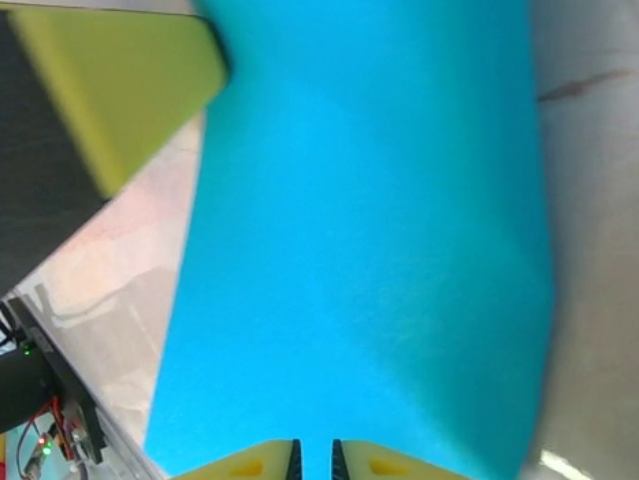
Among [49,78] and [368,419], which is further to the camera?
[368,419]

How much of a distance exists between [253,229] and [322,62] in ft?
0.166

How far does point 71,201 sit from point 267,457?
0.199ft

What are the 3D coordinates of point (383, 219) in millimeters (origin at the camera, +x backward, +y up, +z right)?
(-101, 4, 12)

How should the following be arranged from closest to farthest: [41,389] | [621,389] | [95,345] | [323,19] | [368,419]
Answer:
[621,389]
[323,19]
[368,419]
[95,345]
[41,389]

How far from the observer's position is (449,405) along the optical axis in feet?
0.335

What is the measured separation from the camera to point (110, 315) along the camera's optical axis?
0.272 m

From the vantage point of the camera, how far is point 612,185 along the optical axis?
6.8cm

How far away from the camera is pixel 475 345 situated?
9.3cm

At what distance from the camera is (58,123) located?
0.096 meters

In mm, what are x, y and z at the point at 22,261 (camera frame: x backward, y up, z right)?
(-105, -4, -59)

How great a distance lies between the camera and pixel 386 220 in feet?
0.330

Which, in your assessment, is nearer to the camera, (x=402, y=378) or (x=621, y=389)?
(x=621, y=389)

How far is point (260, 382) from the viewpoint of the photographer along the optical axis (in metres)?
0.163

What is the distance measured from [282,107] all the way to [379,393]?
0.065 m

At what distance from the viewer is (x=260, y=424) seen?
0.172 meters

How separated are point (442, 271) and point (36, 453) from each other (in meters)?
0.483

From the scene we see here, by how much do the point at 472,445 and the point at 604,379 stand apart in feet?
0.107

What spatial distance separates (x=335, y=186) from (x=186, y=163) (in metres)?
0.062

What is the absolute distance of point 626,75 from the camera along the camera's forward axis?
0.206 feet

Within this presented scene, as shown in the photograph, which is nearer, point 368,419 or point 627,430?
point 627,430

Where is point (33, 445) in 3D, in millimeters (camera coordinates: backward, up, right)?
(-453, -179, -250)

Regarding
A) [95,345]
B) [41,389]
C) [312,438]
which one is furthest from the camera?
[41,389]
